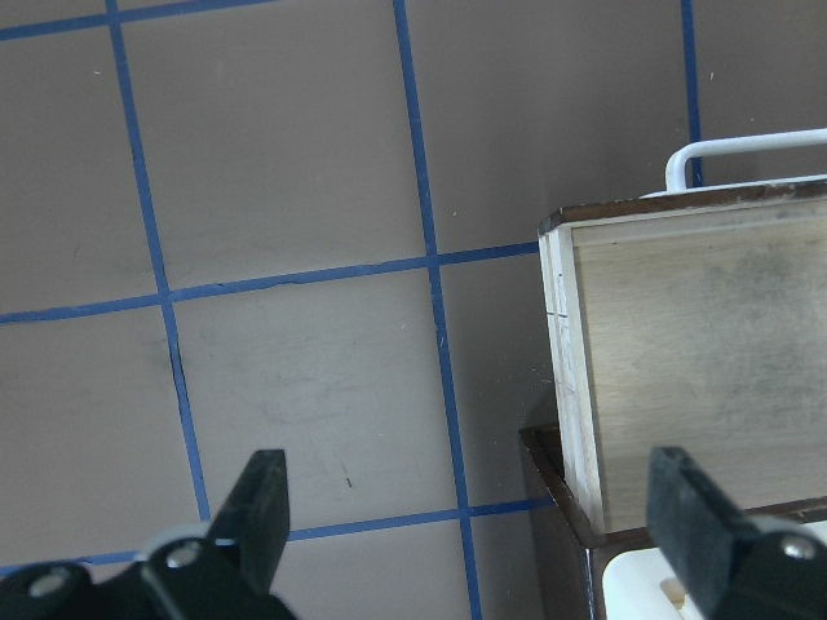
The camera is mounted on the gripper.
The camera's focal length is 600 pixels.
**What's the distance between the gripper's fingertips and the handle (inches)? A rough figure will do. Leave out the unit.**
13

